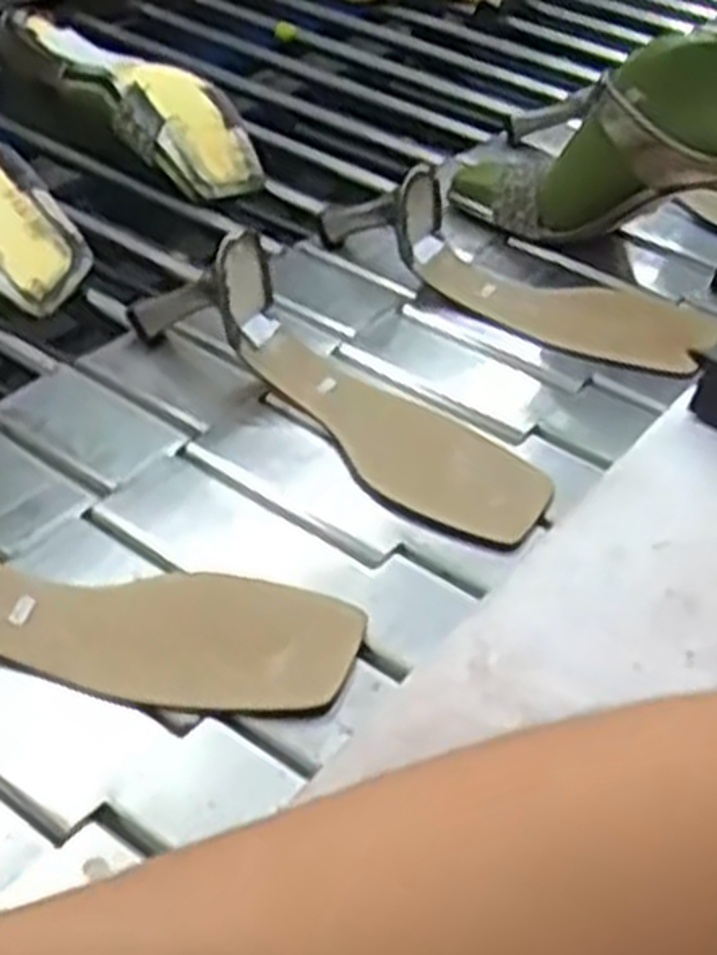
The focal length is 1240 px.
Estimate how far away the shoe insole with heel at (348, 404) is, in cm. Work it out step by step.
Endpoints: (189, 282), (513, 550)
True span ≈ 21.7 cm
Span in the image = √((513 - 189)² + (550 - 282)²) = 420 px
Depth = focal length × true span / span in the image = 1240 × 21.7 / 420 = 64.1 cm
